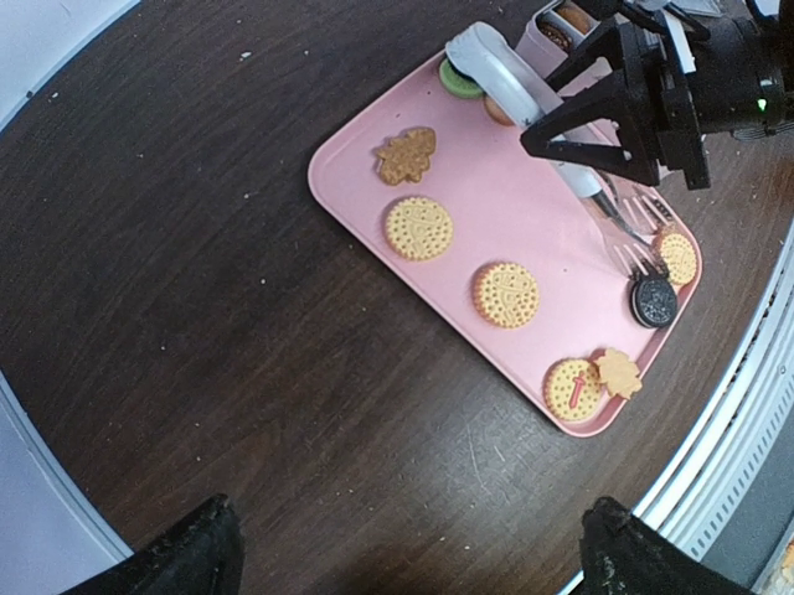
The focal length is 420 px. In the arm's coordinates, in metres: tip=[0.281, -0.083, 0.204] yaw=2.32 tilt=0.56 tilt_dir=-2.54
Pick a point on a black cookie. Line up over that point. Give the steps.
Black cookie: pixel (654, 300)
Going straight down, the gripper lands at: (385, 421)
Offset right in the image ≈ 0.220 m
Offset up in the image ≈ 0.089 m
Image right, in the arm's axes = (cos(yaw), sin(yaw)) = (cos(2.32), sin(2.32)) = (-0.681, 0.732)
Image up, in the arm's axes = (-sin(yaw), cos(yaw)) = (-0.732, -0.681)
Move = offset right · image right + offset up · image up = 0.220 · (-0.681, 0.732) + 0.089 · (-0.732, -0.681) = (-0.215, 0.100) m
New position = tip + move = (0.281, -0.083) + (-0.215, 0.100) = (0.066, 0.017) m
Length of the move = √((-0.215)² + 0.100²) = 0.237 m
Lined up to begin with (within 0.02 m)? 0.237 ≥ 0.02, so no
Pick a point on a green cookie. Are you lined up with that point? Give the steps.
Green cookie: pixel (455, 83)
Going straight down, the gripper lands at: (385, 421)
Offset right in the image ≈ 0.052 m
Offset up in the image ≈ 0.267 m
Image right, in the arm's axes = (cos(yaw), sin(yaw)) = (cos(2.32), sin(2.32)) = (-0.681, 0.732)
Image up, in the arm's axes = (-sin(yaw), cos(yaw)) = (-0.732, -0.681)
Move = offset right · image right + offset up · image up = 0.052 · (-0.681, 0.732) + 0.267 · (-0.732, -0.681) = (-0.231, -0.144) m
New position = tip + move = (0.281, -0.083) + (-0.231, -0.144) = (0.050, -0.227) m
Length of the move = √((-0.231)² + (-0.144)²) = 0.272 m
Lined up (within 0.02 m)? 0.272 ≥ 0.02, so no
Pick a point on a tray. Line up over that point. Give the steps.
Tray: pixel (514, 211)
Going straight down, the gripper lands at: (385, 421)
Offset right in the image ≈ 0.098 m
Offset up in the image ≈ 0.158 m
Image right, in the arm's axes = (cos(yaw), sin(yaw)) = (cos(2.32), sin(2.32)) = (-0.681, 0.732)
Image up, in the arm's axes = (-sin(yaw), cos(yaw)) = (-0.732, -0.681)
Move = offset right · image right + offset up · image up = 0.098 · (-0.681, 0.732) + 0.158 · (-0.732, -0.681) = (-0.182, -0.036) m
New position = tip + move = (0.281, -0.083) + (-0.182, -0.036) = (0.099, -0.119) m
Length of the move = √((-0.182)² + (-0.036)²) = 0.186 m
Lined up to begin with (within 0.02 m)? 0.186 ≥ 0.02, so no
